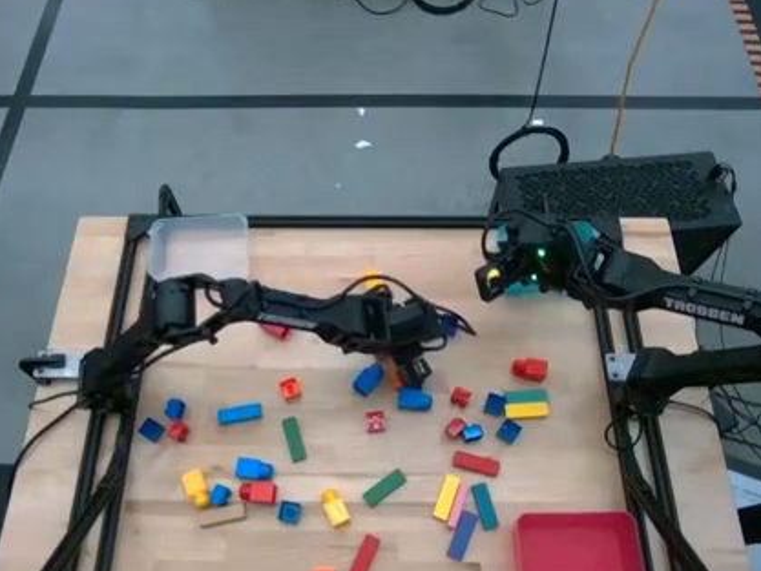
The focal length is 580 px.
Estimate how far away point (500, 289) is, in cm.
89.4
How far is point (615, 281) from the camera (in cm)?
75.4
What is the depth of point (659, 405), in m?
0.934
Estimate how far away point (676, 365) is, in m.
0.869
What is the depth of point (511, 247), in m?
0.855
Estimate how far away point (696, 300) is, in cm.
71.1
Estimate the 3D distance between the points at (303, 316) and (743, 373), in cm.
59.2
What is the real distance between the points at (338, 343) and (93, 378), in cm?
38.4
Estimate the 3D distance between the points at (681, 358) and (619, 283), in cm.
21.5
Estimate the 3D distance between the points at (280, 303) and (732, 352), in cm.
62.2
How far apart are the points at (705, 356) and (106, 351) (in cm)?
88.6
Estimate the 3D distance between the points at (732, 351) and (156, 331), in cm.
77.4
